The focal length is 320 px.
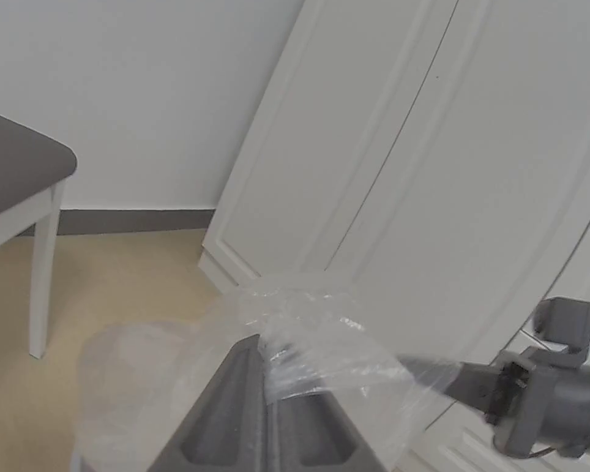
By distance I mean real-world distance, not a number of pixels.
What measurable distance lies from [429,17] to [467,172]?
33.7cm

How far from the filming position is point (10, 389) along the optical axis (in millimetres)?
414

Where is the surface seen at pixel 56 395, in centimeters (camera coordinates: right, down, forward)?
(-42.4, 31.5, 46.5)

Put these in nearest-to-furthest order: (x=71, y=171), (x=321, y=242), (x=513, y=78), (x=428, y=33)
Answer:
(x=71, y=171), (x=513, y=78), (x=428, y=33), (x=321, y=242)

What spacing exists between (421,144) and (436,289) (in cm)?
28.8

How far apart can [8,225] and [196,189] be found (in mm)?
854

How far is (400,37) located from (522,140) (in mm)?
333

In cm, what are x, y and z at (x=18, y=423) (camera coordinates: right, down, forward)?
(-44.5, 34.2, 38.0)

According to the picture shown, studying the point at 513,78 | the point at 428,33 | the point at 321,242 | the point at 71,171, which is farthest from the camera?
the point at 321,242

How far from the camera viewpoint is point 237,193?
897mm

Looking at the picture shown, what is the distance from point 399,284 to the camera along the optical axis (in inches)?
25.62

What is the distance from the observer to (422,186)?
0.607 meters

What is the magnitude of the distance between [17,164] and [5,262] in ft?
1.849

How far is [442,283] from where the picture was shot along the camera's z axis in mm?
601

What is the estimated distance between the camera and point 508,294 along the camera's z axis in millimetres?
531

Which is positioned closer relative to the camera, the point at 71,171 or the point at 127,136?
the point at 71,171

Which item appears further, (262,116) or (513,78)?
(262,116)

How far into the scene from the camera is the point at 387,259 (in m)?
0.663

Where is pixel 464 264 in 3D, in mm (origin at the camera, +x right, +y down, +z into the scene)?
(323, 61, 574)

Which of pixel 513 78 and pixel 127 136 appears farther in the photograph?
pixel 127 136

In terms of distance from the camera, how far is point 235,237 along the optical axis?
91.2cm

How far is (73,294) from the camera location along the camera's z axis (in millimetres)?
672

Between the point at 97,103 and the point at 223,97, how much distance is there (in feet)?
1.365
